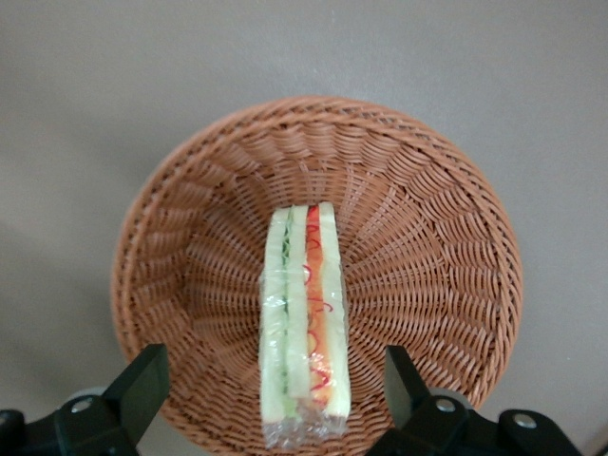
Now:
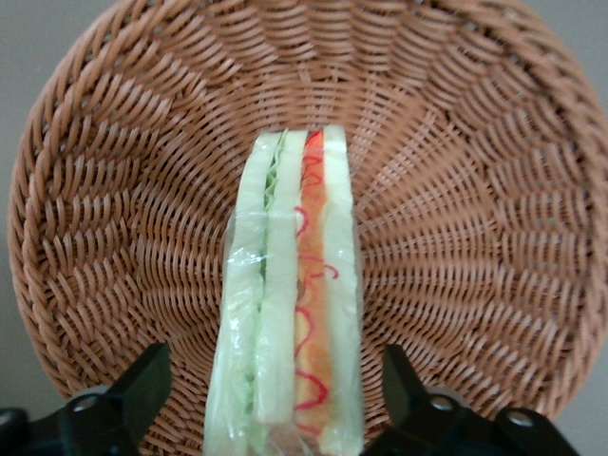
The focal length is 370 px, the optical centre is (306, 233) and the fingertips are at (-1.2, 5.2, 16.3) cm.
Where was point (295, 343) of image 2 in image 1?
[308, 352]
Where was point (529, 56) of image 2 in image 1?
[446, 165]
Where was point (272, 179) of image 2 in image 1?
[286, 244]
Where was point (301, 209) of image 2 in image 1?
[307, 267]
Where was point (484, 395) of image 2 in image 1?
[442, 383]
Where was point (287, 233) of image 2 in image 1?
[299, 283]
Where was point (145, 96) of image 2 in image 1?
[198, 190]
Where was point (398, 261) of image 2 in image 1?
[376, 291]
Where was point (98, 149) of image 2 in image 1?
[167, 227]
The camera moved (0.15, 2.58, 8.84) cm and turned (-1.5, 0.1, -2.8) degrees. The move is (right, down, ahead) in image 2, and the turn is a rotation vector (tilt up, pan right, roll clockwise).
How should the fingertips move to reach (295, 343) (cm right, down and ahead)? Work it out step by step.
Match in image 1: (308, 352)
Lens distortion: small
Corrected for the turn = (308, 352) rotated by (1.5, -0.1, 2.8) degrees = (302, 341)
Parallax in x = 302 - 295 = 7 px, too small to triangulate
Depth: about 12.0 cm
Right of the camera = (x - centre x) * depth / focal length = (295 - 306) * 12.0 / 370 = -0.4 cm
Down from the camera = (y - centre y) * depth / focal length = (343 - 233) * 12.0 / 370 = 3.6 cm
From the fingertips = (right, down, depth) - fingertips = (-0.4, 3.6, 12.0) - (-1.2, 5.2, 16.3) = (0.8, -1.6, -4.3) cm
Between the fingers? no
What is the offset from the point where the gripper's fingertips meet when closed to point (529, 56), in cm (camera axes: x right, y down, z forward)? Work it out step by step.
Match in image 1: (446, 165)
Lens distortion: small
Corrected for the turn = (446, 165) rotated by (1.5, -0.1, 2.8) degrees = (449, 162)
Parallax in y = 162 - 56 = 106 px
Pixels from centre = 162 - 233 = -71 px
Depth = (focal length * move down - pixels from centre * move ahead) / parallax = (370 * 2.58 - (-71) * 8.84) / 106 = (954.6 - (-627.64)) / 106 = 1582.24 / 106 = 14.9 cm
Right of the camera = (x - centre x) * depth / focal length = (529 - 306) * 14.9 / 370 = 9.0 cm
Down from the camera = (y - centre y) * depth / focal length = (56 - 233) * 14.9 / 370 = -7.1 cm
From the fingertips = (right, down, depth) - fingertips = (9.0, -7.1, 14.9) - (-1.2, 5.2, 16.3) = (10.2, -12.3, -1.4) cm
Between the fingers? no
